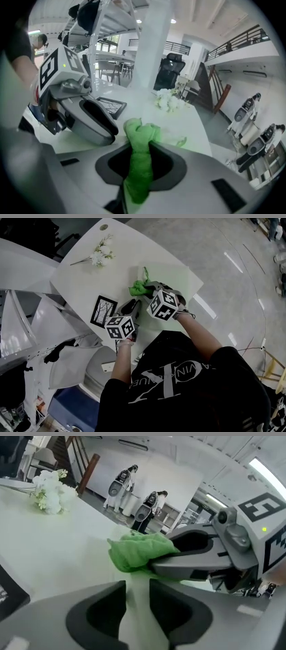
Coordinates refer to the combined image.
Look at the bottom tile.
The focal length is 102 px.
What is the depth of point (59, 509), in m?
0.251
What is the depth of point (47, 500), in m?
0.200
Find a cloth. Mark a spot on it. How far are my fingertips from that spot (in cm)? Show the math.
Where the fingertips would meet: at (144, 577), depth ≈ 11.0 cm
Cloth: at (134, 551), depth ≈ 12.3 cm
Forward = object depth - fingertip depth = 12.3 - 11.0 = 1.3 cm
Right of the fingertips ≈ -1.2 cm
Down from the fingertips ≈ -2.8 cm
Straight-line distance = √(forward² + right² + down²) = √(1.3² + (-1.2)² + (-2.8)²) = 3.3 cm
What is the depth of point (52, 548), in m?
0.149
